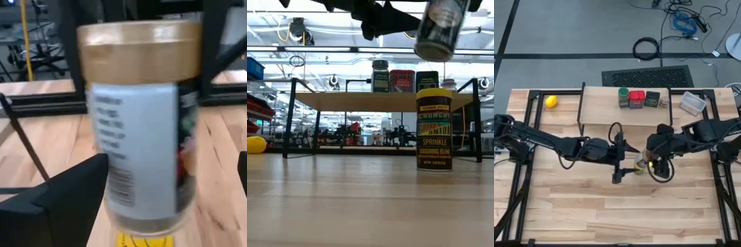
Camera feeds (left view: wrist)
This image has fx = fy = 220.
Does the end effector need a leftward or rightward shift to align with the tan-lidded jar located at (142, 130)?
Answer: left
